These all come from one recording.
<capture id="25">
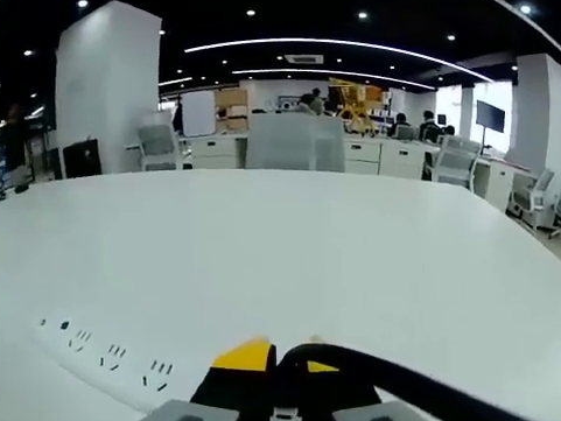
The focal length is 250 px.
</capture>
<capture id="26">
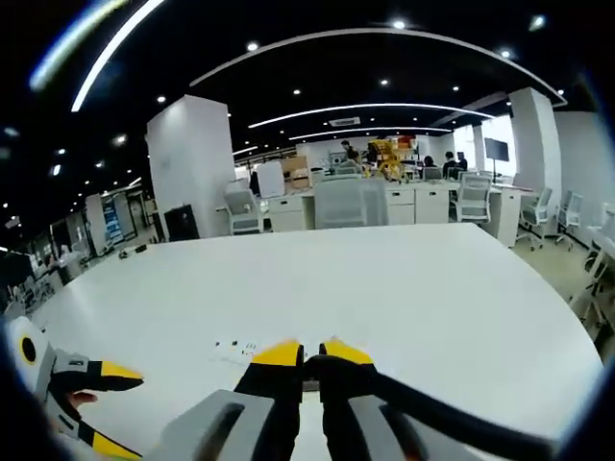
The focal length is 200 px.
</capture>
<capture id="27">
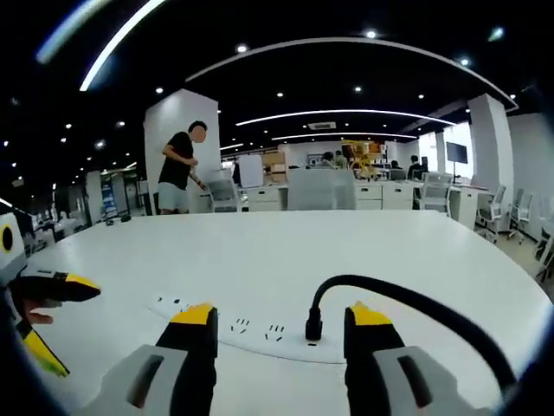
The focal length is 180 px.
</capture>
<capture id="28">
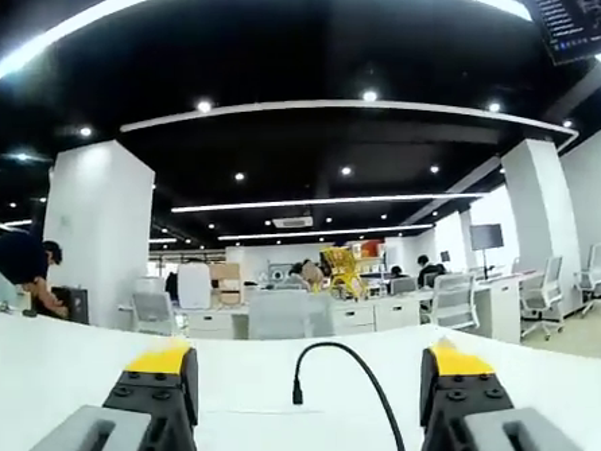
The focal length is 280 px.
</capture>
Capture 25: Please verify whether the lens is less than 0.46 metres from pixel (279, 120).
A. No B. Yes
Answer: A
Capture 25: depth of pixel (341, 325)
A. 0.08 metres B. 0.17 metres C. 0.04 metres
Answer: B
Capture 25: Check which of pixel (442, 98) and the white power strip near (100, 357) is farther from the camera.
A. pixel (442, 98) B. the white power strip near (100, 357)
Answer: A
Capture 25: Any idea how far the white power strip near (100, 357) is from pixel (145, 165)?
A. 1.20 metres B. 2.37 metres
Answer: B
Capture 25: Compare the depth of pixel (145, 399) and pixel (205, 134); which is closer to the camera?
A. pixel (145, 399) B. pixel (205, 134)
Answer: A
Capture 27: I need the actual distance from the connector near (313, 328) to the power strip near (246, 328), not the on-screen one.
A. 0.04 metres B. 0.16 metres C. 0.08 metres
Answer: C
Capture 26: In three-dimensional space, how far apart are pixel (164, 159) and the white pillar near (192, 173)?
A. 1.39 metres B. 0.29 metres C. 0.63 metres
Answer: C
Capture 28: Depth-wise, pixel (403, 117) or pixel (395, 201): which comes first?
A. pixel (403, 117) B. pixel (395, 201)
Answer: A
